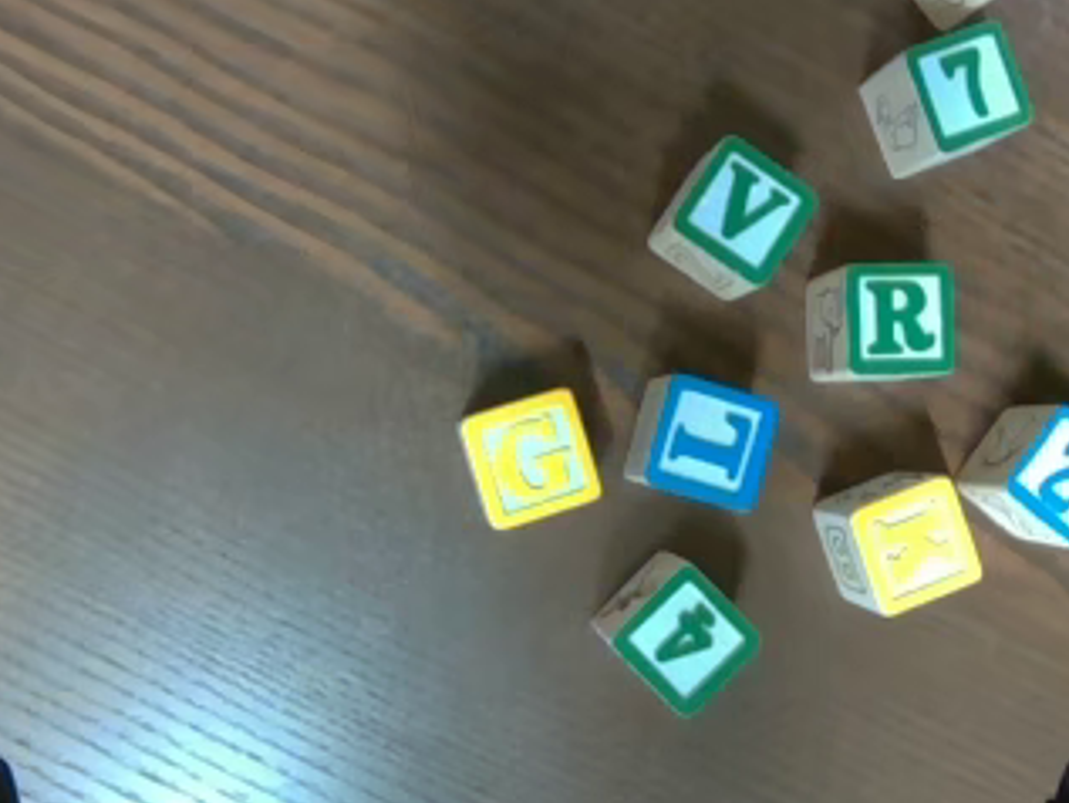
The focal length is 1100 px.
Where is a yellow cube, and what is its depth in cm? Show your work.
Location: (527, 447)
Opposite edges: (512, 402), (549, 514)
Span in pixels = √((549 - 512)² + (514 - 402)²) = 118 px
Real span ≈ 3.0 cm
Depth = focal length × real span / span in pixels = 1100 × 3.0 / 118 = 28.0 cm
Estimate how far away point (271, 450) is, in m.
0.304
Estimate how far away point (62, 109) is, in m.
0.299
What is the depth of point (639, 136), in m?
0.314
